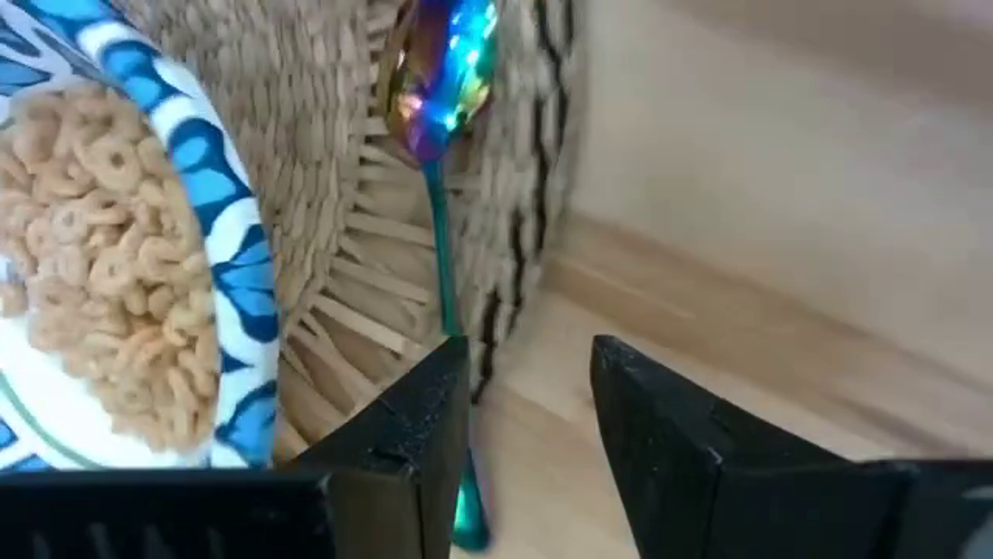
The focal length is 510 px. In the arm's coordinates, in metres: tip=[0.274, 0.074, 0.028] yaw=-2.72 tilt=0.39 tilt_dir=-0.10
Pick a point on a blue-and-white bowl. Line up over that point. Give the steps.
Blue-and-white bowl: at (70, 41)
Spot straight below the gripper: (573, 322)
Gap right in the picture ≈ -0.111 m
Gap up in the picture ≈ 0.072 m
Picture right, in the arm's axes = (cos(yaw), sin(yaw)) = (cos(-2.72), sin(-2.72)) = (-0.912, -0.409)
Picture up, in the arm's axes = (-sin(yaw), cos(yaw)) = (0.409, -0.912)
Move = gap right × picture right + gap up × picture up = -0.111 × (-0.912, -0.409) + 0.072 × (0.409, -0.912) = (0.131, -0.020) m
New position = tip + move = (0.274, 0.074) + (0.131, -0.020) = (0.405, 0.054) m
Length of the move = √(0.131² + (-0.020)²) = 0.133 m
Lined up before the move (within 0.02 m)? 0.133 ≥ 0.02, so no
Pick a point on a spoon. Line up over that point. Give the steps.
Spoon: at (436, 64)
Spot straight below the gripper: (573, 322)
Gap right in the picture ≈ -0.034 m
Gap up in the picture ≈ 0.069 m
Picture right, in the arm's axes = (cos(yaw), sin(yaw)) = (cos(-2.72), sin(-2.72)) = (-0.912, -0.409)
Picture up, in the arm's axes = (-sin(yaw), cos(yaw)) = (0.409, -0.912)
Move = gap right × picture right + gap up × picture up = -0.034 × (-0.912, -0.409) + 0.069 × (0.409, -0.912) = (0.059, -0.049) m
New position = tip + move = (0.274, 0.074) + (0.059, -0.049) = (0.333, 0.025) m
Length of the move = √(0.059² + (-0.049)²) = 0.077 m
Lined up before the move (within 0.02 m)? 0.077 ≥ 0.02, so no
